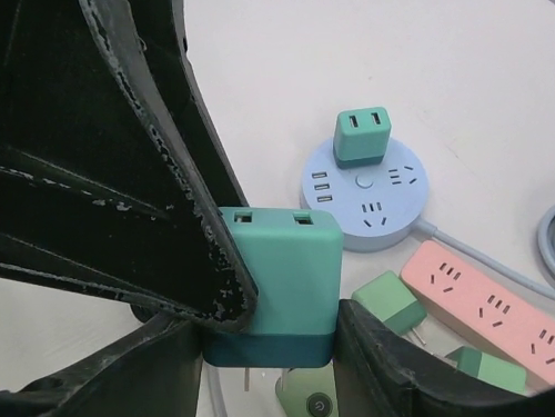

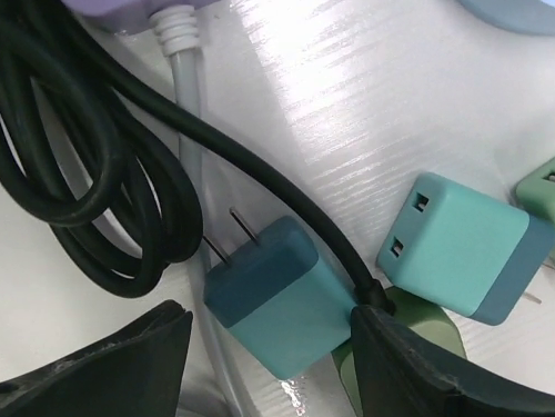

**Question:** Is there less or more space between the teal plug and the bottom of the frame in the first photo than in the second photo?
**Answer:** more

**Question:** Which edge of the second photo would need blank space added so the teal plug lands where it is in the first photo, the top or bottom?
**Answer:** bottom

